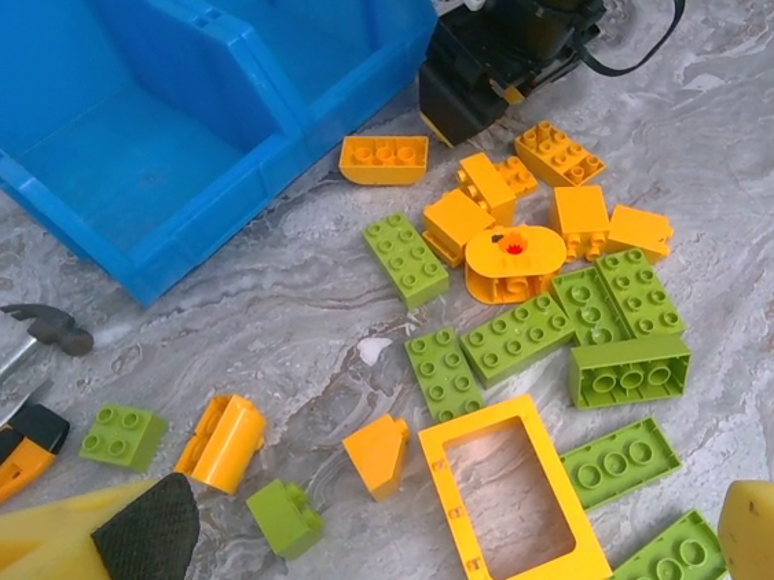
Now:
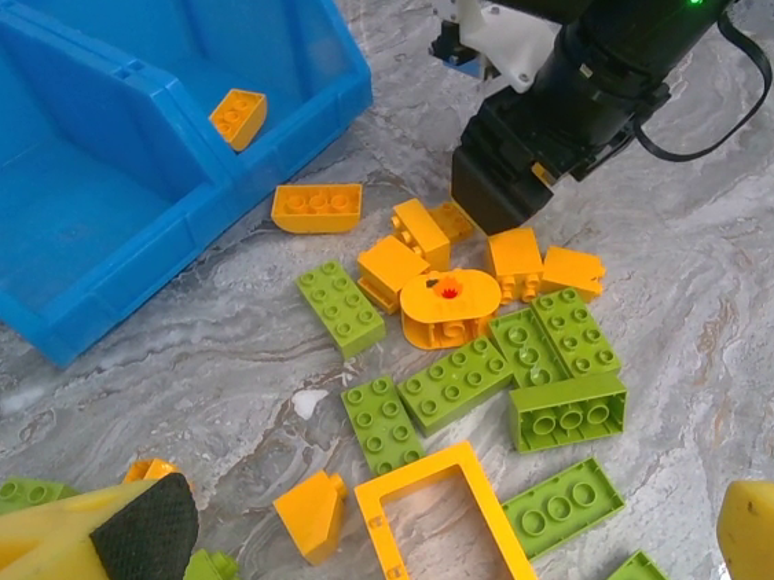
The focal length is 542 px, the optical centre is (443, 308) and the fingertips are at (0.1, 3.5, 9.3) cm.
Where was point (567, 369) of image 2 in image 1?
[629, 329]
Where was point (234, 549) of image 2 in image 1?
[303, 481]
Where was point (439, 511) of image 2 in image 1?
[496, 459]
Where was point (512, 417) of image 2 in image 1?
[572, 373]
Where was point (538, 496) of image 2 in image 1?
[594, 451]
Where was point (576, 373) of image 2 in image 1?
[639, 333]
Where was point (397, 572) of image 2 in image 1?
[458, 512]
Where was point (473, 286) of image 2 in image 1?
[538, 243]
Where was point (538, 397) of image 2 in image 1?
[599, 356]
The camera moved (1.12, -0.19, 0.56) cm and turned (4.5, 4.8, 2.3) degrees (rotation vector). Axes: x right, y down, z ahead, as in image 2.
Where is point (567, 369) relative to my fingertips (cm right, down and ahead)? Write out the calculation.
Same point in image 1: (629, 329)
Lens distortion: small, but the parallax is too slight for a reliable depth
Estimated depth: about 32.6 cm
Right of the camera = (x - centre x) * depth / focal length = (567 - 443) * 32.6 / 542 = 7.5 cm
Down from the camera = (y - centre y) * depth / focal length = (369 - 308) * 32.6 / 542 = 3.7 cm
From the fingertips = (right, down, depth) - fingertips = (7.5, 3.7, 32.6) - (0.1, 3.5, 9.3) = (7.4, 0.2, 23.3) cm
Between the fingers? no
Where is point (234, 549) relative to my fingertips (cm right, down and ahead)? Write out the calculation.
Same point in image 1: (303, 481)
Lens distortion: small, but the parallax is too slight for a reliable depth
Estimated depth: about 28.3 cm
Right of the camera: about -11.1 cm
Down from the camera: about 12.7 cm
From the fingertips = (right, down, depth) - fingertips = (-11.1, 12.7, 28.3) - (0.1, 3.5, 9.3) = (-11.2, 9.2, 19.0) cm
Between the fingers? no
